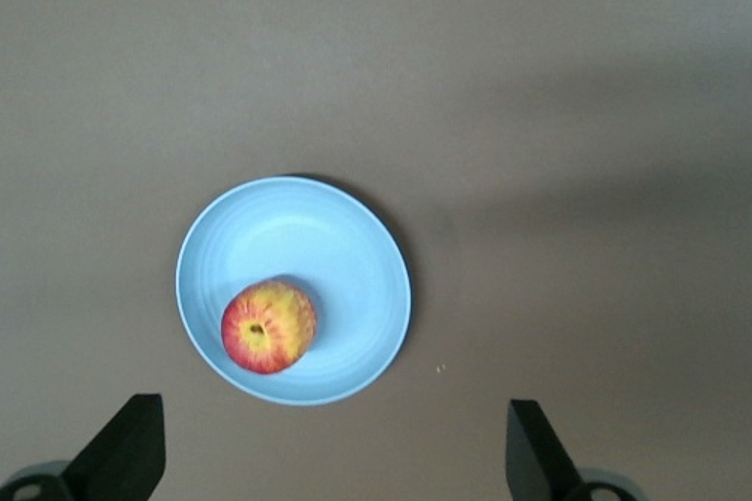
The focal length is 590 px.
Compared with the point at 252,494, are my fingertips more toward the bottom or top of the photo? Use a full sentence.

The fingertips are closer to the top edge than the point at 252,494.

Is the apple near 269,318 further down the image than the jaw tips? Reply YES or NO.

NO.

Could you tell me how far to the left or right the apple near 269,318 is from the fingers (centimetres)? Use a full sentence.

The lateral move that lines the hand up with the apple near 269,318 is 6.9 centimetres left.

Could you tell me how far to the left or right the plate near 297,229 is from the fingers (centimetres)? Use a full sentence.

The lateral move that lines the hand up with the plate near 297,229 is 5.4 centimetres left.

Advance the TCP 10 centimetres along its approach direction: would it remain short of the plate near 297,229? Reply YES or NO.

YES

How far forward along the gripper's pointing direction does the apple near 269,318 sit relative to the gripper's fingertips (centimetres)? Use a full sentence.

Moving straight along its axis, the tool tip reaches the level of the apple near 269,318 after 27.9 centimetres.

